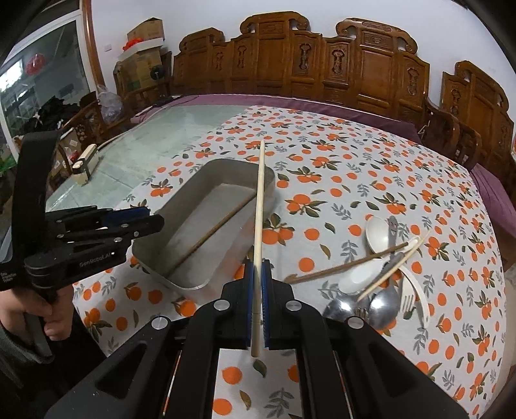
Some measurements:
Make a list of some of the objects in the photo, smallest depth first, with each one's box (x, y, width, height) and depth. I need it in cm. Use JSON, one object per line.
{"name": "metal spoon", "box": [368, 279, 33, 51], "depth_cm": 17.4}
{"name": "white plastic fork", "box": [401, 275, 14, 39], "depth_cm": 17.5}
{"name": "metal spoon", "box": [322, 293, 48, 29], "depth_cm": 19.7}
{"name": "white plastic spoon", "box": [339, 236, 80, 58], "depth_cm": 20.5}
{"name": "white plastic spoon", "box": [365, 216, 65, 112], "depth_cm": 23.8}
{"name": "metal tray", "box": [133, 159, 142, 145], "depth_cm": 35.3}
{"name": "clear plastic bag", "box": [98, 86, 26, 38], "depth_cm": 125.5}

